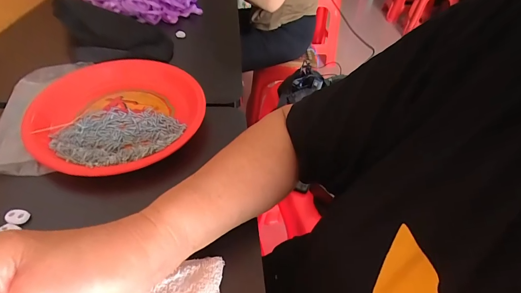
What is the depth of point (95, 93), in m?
0.405
